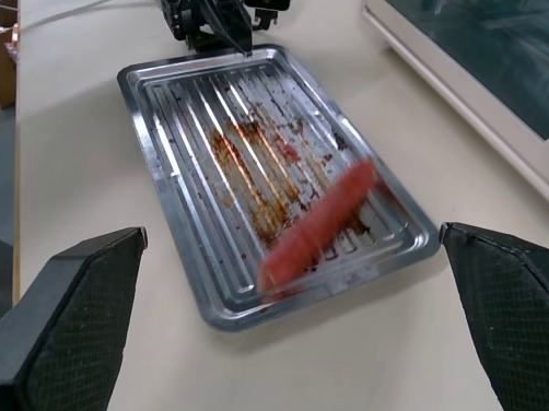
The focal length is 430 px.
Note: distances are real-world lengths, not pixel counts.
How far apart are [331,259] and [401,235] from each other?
44 millimetres

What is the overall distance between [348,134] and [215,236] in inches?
5.01

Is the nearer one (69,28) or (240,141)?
(240,141)

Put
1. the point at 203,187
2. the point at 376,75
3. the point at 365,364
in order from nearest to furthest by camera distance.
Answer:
the point at 365,364 → the point at 203,187 → the point at 376,75

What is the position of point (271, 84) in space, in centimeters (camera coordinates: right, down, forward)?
(-0.2, -9.8, 34.8)

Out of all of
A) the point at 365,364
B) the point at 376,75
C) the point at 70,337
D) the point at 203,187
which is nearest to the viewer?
the point at 70,337

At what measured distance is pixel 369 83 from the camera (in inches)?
14.06

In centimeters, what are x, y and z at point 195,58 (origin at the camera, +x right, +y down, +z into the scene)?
(-6.6, -12.3, 36.0)

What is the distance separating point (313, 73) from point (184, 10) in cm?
11.5

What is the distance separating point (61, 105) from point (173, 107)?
8.2 centimetres

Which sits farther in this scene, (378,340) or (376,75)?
(376,75)

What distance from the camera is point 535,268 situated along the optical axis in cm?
7.2

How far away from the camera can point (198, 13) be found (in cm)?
32.9

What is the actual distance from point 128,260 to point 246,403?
0.111 metres

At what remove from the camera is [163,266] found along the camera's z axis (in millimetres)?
221

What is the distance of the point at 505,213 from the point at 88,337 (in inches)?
9.81

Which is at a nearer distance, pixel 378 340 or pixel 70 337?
pixel 70 337

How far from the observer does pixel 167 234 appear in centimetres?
23.6

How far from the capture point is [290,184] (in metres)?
0.268

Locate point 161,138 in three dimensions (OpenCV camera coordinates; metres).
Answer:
(-0.077, -0.046, 0.294)

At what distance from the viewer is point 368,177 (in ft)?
0.873

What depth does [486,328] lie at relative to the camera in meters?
0.083

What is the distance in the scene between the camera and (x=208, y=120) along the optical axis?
0.312 metres
